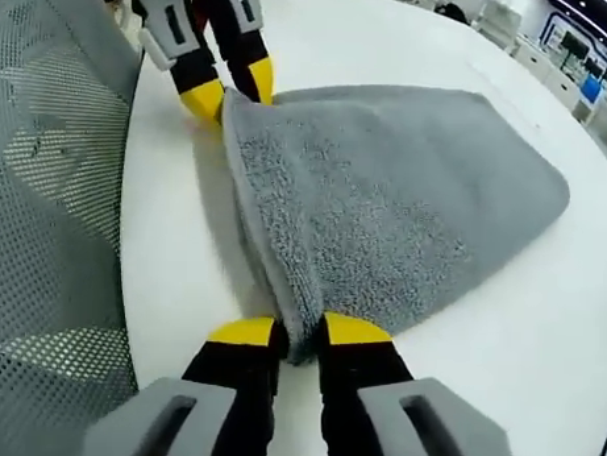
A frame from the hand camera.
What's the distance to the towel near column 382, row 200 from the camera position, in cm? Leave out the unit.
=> 17.1
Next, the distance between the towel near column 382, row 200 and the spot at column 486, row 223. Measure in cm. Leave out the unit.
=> 8.7
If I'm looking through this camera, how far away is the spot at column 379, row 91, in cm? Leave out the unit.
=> 24.4
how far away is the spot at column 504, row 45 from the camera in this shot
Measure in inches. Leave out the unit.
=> 67.3
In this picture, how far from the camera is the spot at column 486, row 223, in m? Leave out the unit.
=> 0.175
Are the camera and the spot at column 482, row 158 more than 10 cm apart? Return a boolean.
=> True
